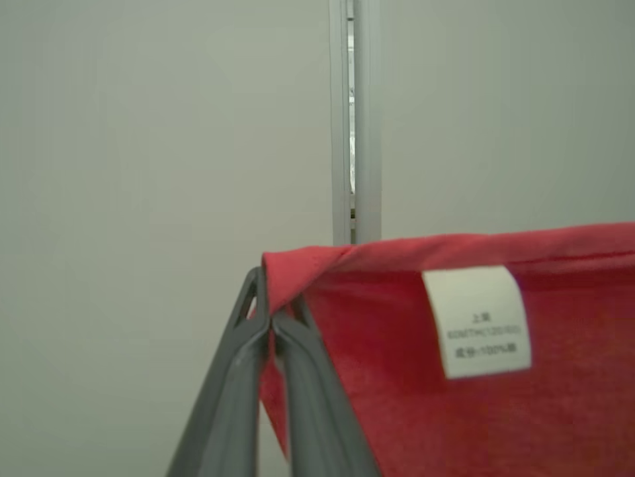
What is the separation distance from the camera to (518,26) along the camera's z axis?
556 mm

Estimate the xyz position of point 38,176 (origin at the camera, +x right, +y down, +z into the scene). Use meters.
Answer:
(-0.345, -0.078, 0.360)

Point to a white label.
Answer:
(478, 322)

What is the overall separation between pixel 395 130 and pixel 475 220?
205 millimetres

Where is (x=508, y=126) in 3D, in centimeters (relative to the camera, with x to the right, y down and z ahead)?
(31.1, -18.4, 57.2)

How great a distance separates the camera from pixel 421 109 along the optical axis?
20.51 inches

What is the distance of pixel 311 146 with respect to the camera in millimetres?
482

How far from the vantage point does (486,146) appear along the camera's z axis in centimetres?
56.3

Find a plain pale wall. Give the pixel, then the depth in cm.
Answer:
(52, 199), 36.7 cm

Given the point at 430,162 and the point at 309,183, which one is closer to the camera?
the point at 309,183

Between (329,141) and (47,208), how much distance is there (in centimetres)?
39.1

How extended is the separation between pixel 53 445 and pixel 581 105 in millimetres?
999

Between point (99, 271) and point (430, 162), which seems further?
point (430, 162)

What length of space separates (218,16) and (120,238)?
322 mm

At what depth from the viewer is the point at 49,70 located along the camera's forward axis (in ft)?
1.168

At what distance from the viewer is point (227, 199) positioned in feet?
1.462

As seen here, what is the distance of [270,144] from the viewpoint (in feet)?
1.513

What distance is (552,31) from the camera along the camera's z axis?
576mm

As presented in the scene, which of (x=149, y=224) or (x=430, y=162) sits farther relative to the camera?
(x=430, y=162)
